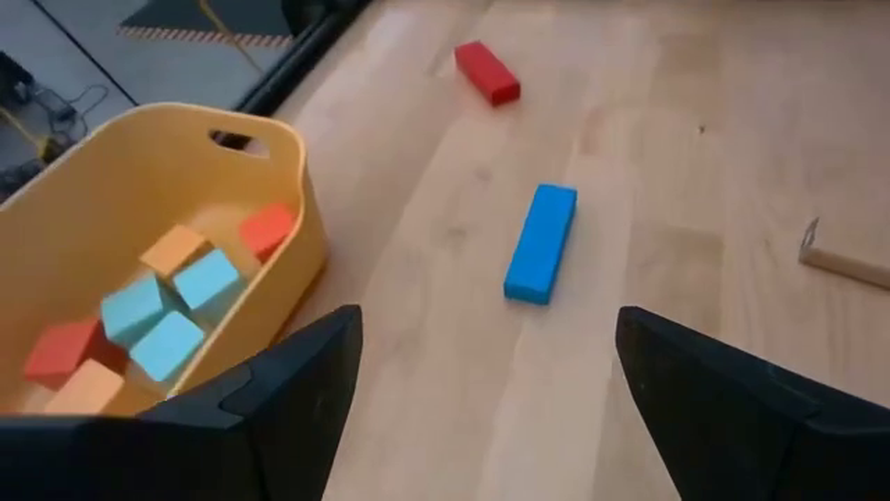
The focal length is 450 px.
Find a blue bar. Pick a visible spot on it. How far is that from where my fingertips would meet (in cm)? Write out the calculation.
Where the fingertips would meet: pixel (490, 334), depth ≈ 11.0 cm
Blue bar: pixel (540, 242), depth ≈ 25.1 cm
Forward = object depth - fingertip depth = 25.1 - 11.0 = 14.1 cm
Right of the fingertips ≈ 4.1 cm
Down from the fingertips ≈ -2.6 cm
Distance = sqrt(forward^2 + right^2 + down^2) = sqrt(14.1^2 + 4.1^2 + (-2.6)^2) = 14.9 cm
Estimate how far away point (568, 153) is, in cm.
31.0
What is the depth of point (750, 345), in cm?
21.6
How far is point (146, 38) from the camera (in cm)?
256.6
